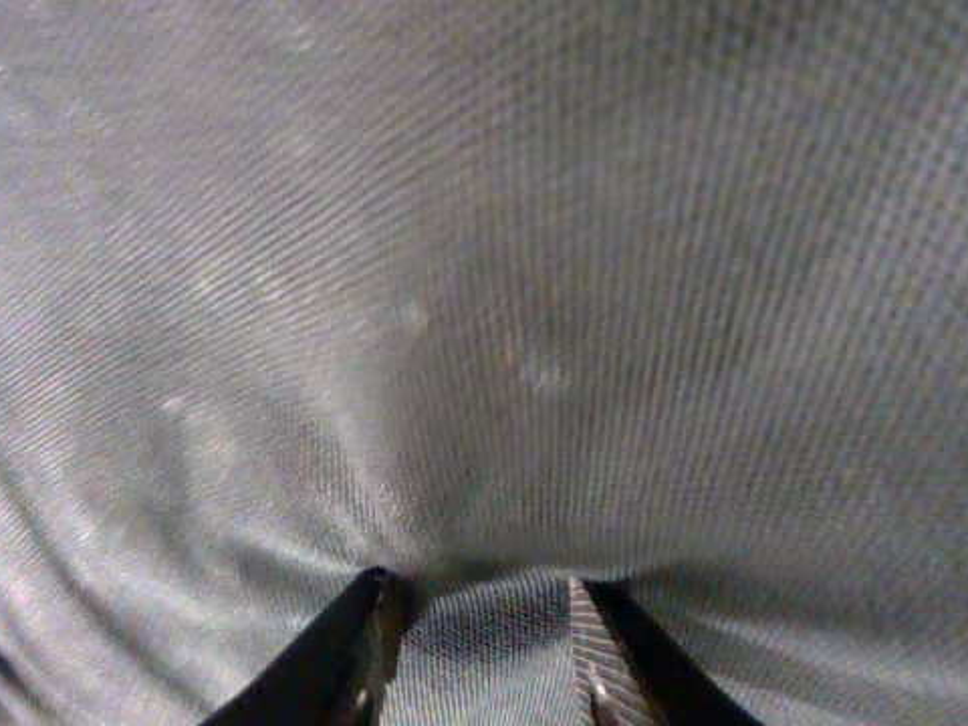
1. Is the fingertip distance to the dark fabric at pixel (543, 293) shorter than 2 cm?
no
